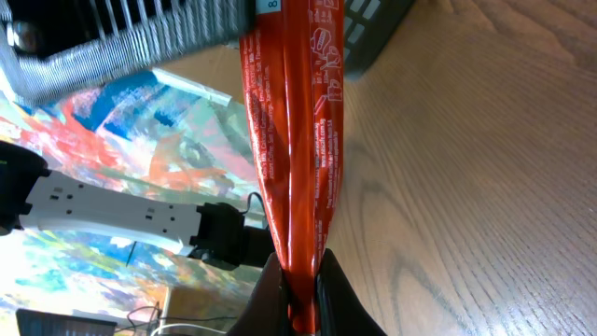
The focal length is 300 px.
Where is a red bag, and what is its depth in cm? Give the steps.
Pixel: (291, 55)
Edges: (256, 166), (341, 166)
Size in pixels = 341 - 256 = 85 px
Actual size: about 2.4 cm
Depth = focal length * actual size / size in pixels = 300 * 2.4 / 85 = 8.5 cm
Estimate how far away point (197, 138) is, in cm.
103.3
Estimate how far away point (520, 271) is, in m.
0.21
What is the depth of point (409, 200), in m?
0.32
